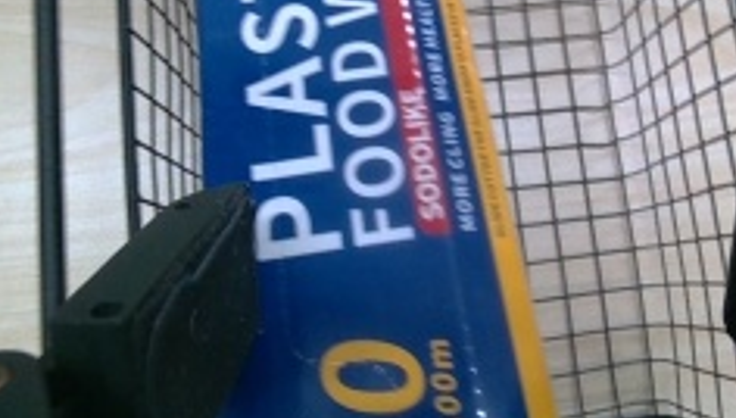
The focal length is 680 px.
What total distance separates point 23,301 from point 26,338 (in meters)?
0.012

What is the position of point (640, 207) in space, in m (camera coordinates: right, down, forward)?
(0.096, -0.001, 0.229)

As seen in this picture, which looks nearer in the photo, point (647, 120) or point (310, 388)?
point (310, 388)

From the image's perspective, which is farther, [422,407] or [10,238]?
[10,238]

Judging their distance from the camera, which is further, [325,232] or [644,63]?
[644,63]

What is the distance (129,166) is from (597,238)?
0.498 feet

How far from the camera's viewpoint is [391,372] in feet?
0.330

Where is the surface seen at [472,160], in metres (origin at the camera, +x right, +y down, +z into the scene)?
(0.017, -0.008, 0.111)

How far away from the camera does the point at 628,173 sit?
0.230m

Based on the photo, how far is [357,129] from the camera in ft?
0.372

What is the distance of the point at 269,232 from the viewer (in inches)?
4.13

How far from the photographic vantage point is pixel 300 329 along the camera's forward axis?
9.7 centimetres

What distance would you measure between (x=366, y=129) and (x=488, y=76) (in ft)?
0.427

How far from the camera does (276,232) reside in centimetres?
10.6

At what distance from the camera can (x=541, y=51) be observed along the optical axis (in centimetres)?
23.4

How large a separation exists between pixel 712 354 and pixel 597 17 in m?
0.124

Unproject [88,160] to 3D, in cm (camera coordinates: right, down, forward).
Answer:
(-9.0, -1.6, 22.9)

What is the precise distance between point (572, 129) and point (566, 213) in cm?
3.0

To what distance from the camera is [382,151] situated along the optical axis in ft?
0.367

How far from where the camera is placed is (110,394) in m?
0.063
